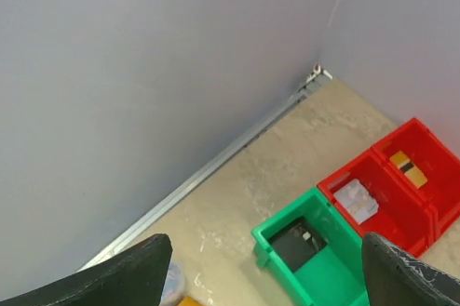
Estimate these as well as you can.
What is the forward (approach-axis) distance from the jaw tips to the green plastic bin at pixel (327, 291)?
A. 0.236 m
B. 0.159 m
B. 0.159 m
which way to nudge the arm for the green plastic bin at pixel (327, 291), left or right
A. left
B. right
B. right
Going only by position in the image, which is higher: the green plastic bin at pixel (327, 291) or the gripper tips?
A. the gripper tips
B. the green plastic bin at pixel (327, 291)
A. the gripper tips
